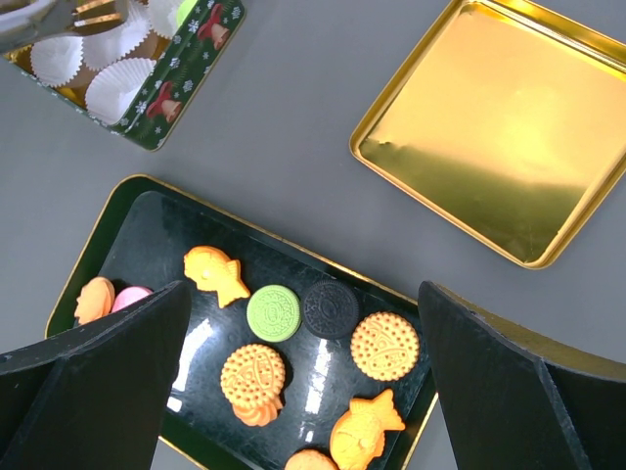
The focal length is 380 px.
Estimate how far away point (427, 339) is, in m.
0.139
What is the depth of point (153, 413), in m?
0.114
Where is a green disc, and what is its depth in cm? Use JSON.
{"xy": [272, 305], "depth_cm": 30.1}
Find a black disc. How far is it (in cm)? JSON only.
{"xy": [329, 305], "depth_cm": 28.7}
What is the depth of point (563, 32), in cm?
28.7
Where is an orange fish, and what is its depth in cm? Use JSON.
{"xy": [209, 266], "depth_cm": 31.0}
